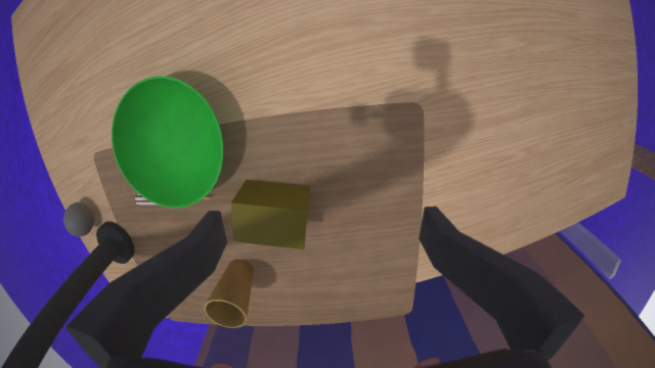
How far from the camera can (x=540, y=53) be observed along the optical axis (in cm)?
30.6

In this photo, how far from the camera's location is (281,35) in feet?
1.01

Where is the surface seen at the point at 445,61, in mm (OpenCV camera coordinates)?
(157, -162, 321)

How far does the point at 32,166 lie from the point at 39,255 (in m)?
0.86

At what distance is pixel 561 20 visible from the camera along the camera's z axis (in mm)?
279

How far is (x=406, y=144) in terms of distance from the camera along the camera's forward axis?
36.6cm

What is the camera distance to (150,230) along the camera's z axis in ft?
1.38

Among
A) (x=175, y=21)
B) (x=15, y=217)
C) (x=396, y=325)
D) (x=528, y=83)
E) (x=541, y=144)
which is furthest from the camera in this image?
(x=15, y=217)

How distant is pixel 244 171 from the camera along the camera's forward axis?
37.9cm

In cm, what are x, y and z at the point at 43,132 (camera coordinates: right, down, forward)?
(-56.7, -10.3, 33.7)

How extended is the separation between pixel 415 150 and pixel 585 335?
2.260 ft

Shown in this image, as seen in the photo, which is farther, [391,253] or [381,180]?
[391,253]

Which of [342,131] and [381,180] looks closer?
[342,131]

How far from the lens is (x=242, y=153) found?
369 mm

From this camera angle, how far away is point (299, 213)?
0.32 meters

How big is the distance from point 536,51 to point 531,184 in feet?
0.74

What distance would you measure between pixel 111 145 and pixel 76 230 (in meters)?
0.18
